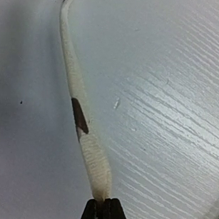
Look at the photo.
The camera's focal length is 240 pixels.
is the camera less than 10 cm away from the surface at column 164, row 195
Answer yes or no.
no

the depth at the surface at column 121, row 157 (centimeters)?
14.7 cm

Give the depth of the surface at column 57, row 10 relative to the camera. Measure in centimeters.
13.9 cm

